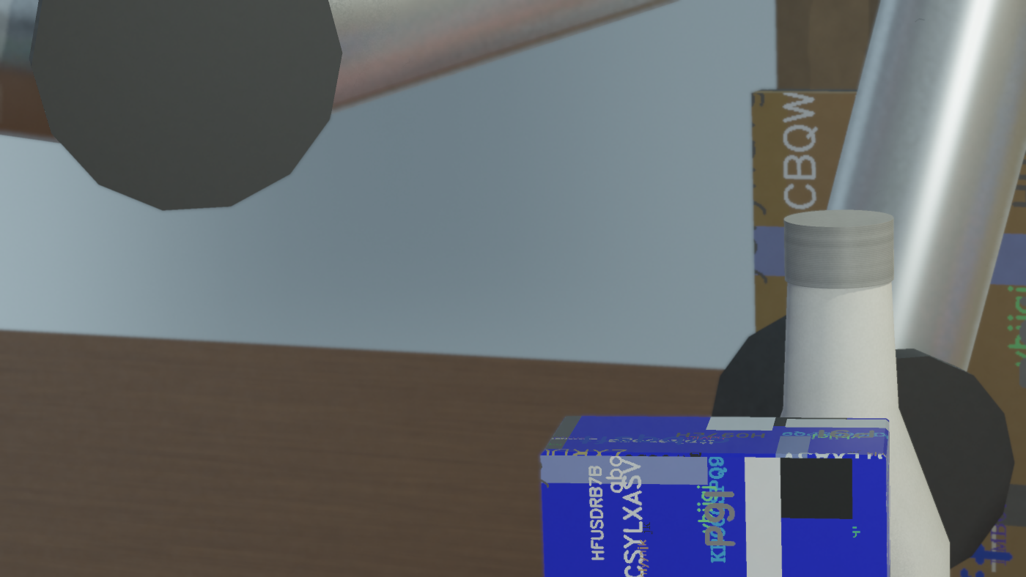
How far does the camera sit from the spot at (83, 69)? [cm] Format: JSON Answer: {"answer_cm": 62.4}
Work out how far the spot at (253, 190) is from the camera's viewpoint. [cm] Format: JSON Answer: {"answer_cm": 63.9}
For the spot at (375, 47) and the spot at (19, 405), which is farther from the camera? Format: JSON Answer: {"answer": "spot at (19, 405)"}
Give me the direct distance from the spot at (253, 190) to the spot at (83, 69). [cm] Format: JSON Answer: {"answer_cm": 5.6}
